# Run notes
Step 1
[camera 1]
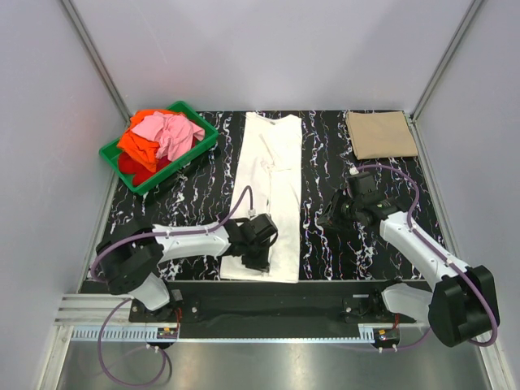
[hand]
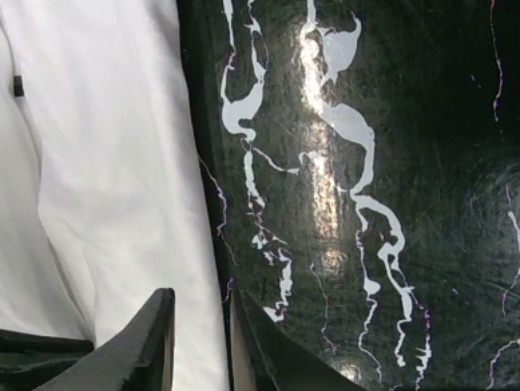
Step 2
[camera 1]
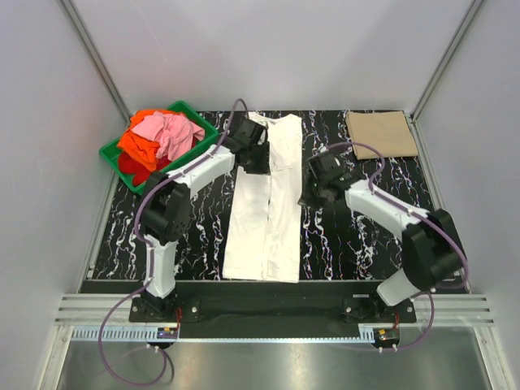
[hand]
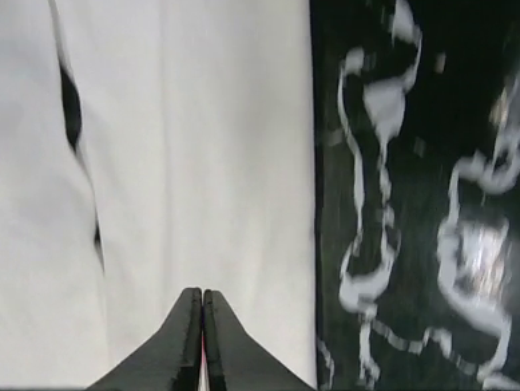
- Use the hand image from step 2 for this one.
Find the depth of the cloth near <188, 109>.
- 214mm or so.
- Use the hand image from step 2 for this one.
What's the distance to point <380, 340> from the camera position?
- I'd say 226mm.
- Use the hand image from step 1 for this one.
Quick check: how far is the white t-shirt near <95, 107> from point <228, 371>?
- I'd say 154mm.
